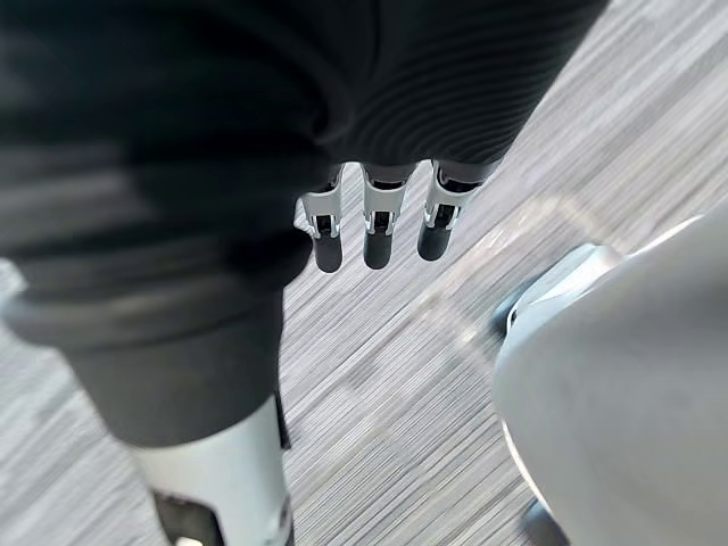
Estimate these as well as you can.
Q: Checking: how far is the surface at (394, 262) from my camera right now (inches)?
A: It's 22.9 in away.
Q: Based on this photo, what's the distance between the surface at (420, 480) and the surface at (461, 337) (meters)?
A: It's about 0.228 m.
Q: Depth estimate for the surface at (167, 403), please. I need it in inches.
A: That's 2.3 in.
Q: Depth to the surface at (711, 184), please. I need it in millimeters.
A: About 484 mm from the camera.
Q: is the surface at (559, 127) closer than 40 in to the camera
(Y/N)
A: Y
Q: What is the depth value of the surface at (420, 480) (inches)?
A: About 20.7 in from the camera.
